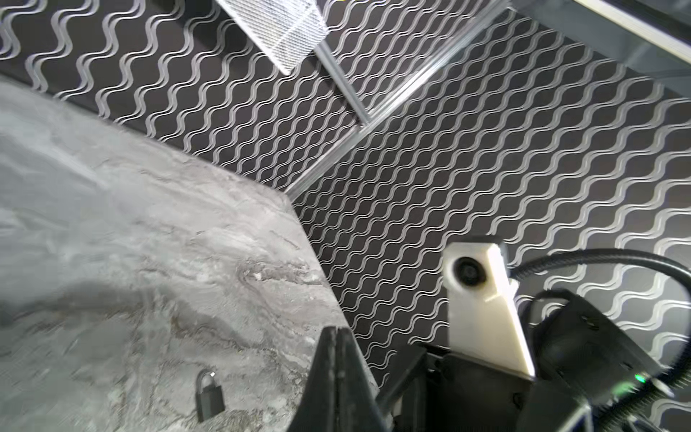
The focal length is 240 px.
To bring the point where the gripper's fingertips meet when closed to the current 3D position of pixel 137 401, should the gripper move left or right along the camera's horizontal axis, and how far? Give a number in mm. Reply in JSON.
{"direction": "left", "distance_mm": 218}

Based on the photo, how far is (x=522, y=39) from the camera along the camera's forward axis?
2.253ft

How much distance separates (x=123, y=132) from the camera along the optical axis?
464 mm

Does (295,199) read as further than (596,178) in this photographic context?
Yes

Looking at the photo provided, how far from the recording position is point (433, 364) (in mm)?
172

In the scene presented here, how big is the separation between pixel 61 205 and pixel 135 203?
90 millimetres

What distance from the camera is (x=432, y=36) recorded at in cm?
74.8

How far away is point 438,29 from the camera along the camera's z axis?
739mm

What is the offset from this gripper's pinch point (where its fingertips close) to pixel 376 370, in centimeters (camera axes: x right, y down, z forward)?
(10.6, 40.0, 59.8)

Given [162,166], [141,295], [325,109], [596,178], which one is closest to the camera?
[141,295]

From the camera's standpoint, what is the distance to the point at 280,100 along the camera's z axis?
0.656 m

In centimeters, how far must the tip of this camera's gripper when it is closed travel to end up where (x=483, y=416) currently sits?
12.3

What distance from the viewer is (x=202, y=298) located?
392 millimetres

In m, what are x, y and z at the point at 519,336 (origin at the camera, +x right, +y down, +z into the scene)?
(0.109, 0.076, 0.146)

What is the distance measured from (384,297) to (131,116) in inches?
29.33

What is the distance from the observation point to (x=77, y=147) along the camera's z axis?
1.224ft

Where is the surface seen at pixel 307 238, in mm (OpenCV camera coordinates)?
(-110, 118, 837)

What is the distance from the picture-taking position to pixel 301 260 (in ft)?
2.342

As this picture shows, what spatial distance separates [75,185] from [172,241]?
14.0 cm

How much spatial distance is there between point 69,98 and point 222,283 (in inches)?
16.00

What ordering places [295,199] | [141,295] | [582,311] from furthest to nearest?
1. [295,199]
2. [141,295]
3. [582,311]

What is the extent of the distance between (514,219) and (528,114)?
26.3 centimetres

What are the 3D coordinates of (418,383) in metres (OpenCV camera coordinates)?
(0.052, 0.112, 0.160)

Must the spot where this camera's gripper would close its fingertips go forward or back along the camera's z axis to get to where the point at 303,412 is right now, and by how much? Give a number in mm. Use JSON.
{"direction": "back", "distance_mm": 37}

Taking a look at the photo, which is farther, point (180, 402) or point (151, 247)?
point (151, 247)

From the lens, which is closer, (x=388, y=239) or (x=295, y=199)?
(x=388, y=239)

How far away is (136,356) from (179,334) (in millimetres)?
54
